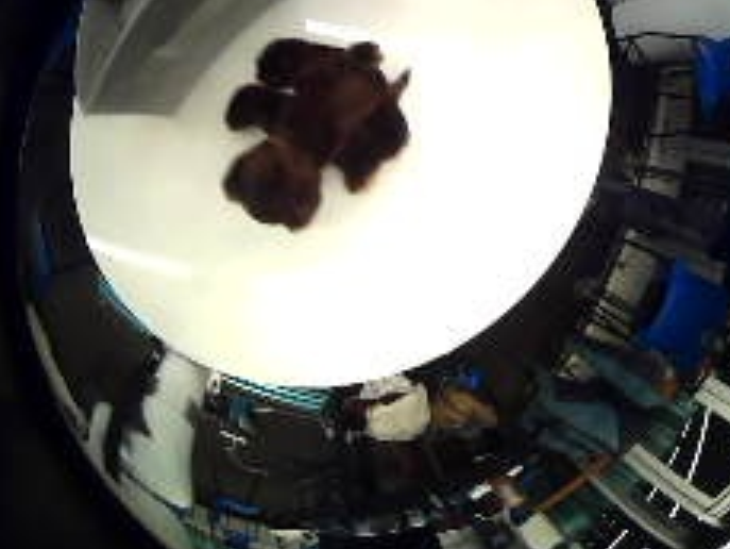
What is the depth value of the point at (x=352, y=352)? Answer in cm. 41.1 cm
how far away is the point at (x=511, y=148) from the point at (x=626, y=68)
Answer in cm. 222.9 cm
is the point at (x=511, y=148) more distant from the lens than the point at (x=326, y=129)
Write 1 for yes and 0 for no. 1
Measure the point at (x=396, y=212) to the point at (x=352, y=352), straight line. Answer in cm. 24.1 cm
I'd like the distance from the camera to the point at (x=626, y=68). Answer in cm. 62.5 cm
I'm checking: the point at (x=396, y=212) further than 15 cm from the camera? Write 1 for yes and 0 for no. 1
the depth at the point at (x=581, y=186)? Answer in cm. 30.6 cm
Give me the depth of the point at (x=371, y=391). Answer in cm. 125.7 cm
